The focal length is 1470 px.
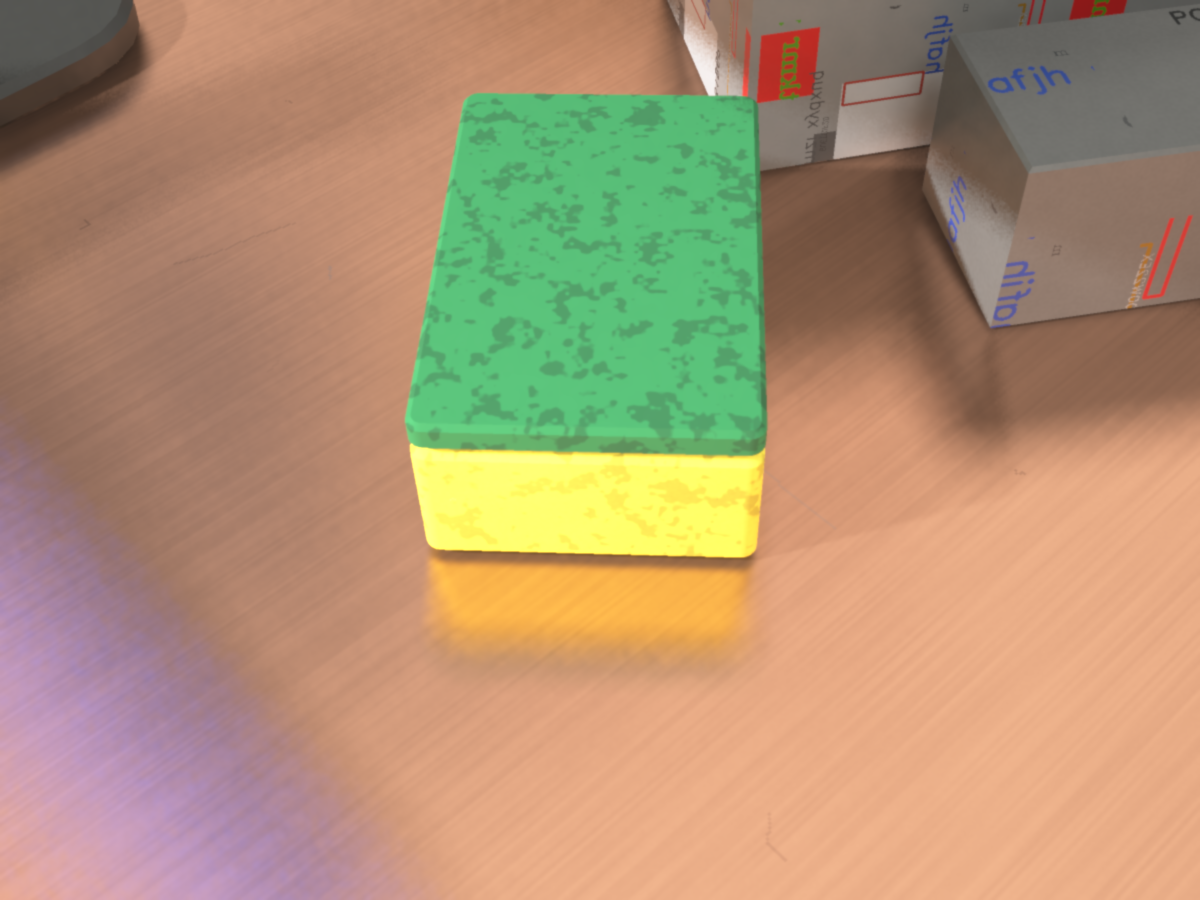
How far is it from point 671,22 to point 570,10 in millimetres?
26

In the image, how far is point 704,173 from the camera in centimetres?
26.9

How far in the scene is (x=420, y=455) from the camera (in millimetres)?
237

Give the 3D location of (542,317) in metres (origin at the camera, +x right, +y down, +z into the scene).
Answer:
(-0.010, -0.022, 0.246)

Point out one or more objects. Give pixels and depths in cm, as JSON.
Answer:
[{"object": "sponge", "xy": [596, 329], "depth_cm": 24.4}]

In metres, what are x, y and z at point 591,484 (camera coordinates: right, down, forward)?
(-0.001, 0.006, 0.239)

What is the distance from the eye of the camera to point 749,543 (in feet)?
0.819

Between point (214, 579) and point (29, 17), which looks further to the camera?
point (29, 17)

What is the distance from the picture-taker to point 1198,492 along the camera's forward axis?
261 mm

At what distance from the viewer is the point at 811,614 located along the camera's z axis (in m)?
0.246

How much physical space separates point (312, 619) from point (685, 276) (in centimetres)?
8.6

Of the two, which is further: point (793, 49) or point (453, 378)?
point (793, 49)

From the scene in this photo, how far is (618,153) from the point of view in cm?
27.4

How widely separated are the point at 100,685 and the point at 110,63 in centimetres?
17.4

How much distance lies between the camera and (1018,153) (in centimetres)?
26.2

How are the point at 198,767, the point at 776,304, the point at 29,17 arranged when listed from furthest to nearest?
the point at 29,17
the point at 776,304
the point at 198,767

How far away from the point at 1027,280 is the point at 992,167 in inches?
0.89

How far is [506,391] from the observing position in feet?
0.772
